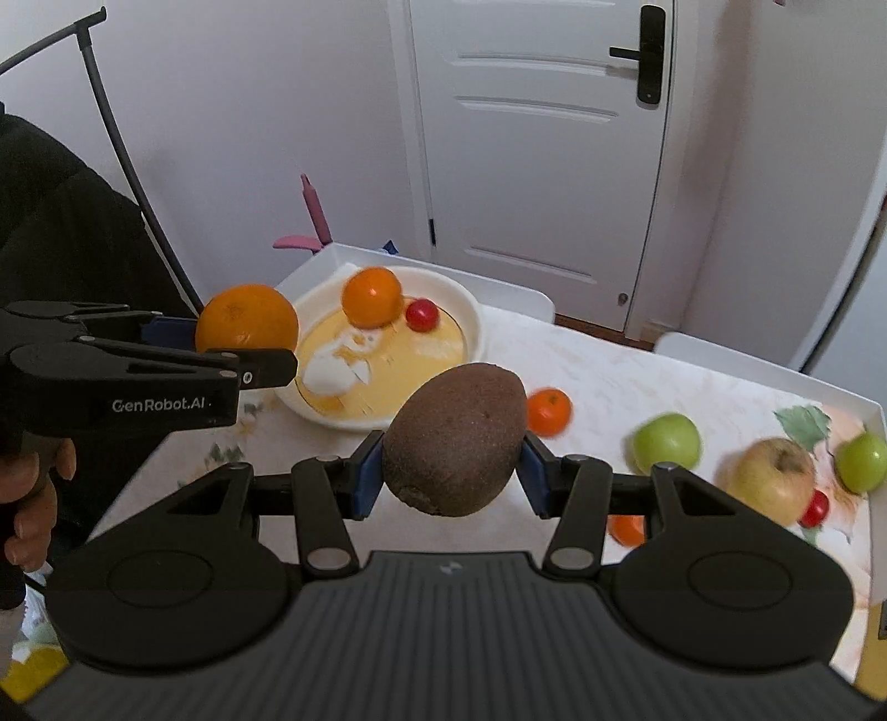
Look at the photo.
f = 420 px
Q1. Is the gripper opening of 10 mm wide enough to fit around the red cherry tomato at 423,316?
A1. no

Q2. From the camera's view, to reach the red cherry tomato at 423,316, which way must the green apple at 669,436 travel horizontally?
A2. left

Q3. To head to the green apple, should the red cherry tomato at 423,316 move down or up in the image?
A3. down

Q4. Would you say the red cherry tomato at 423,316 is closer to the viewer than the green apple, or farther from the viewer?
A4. farther

